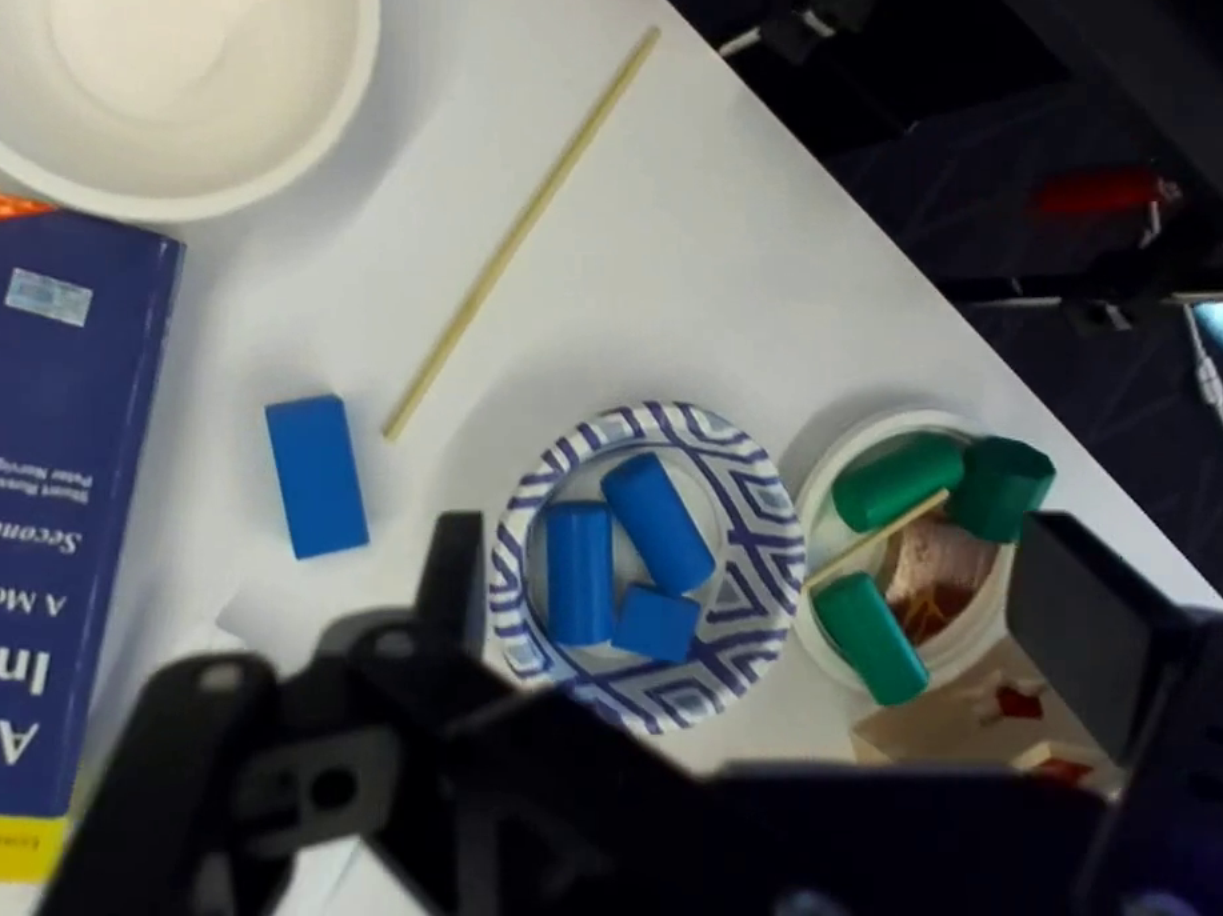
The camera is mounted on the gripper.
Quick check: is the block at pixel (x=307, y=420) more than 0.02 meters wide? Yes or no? yes
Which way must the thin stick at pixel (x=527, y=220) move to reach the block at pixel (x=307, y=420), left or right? left
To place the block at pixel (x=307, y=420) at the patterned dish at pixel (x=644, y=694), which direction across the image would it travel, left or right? right
